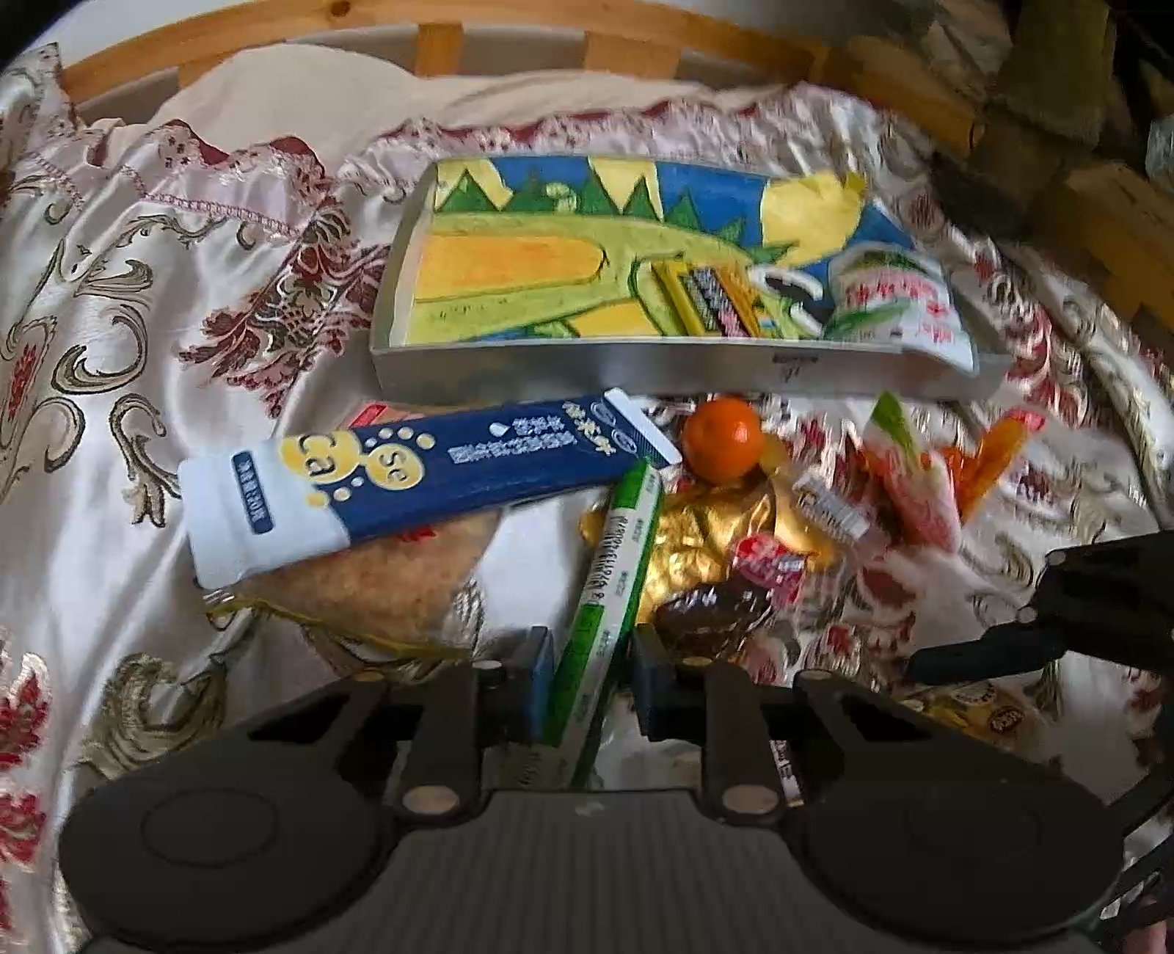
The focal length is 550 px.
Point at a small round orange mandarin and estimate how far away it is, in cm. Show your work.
Pixel: (721, 439)
Endpoints: (689, 468), (754, 411)
Apparent span = sqrt((754 - 689)^2 + (468 - 411)^2) = 86 px
Actual span: about 3.5 cm
Distance = focal length * actual span / apparent span = 550 * 3.5 / 86 = 22.4 cm
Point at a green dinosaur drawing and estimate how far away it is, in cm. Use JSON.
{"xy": [540, 296], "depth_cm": 28.6}
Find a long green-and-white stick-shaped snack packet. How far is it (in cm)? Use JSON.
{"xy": [606, 588], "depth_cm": 16.8}
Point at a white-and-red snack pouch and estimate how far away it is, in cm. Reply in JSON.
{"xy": [903, 301], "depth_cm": 25.0}
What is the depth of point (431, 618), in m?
0.146
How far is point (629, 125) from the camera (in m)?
0.429
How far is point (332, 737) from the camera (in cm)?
7.0
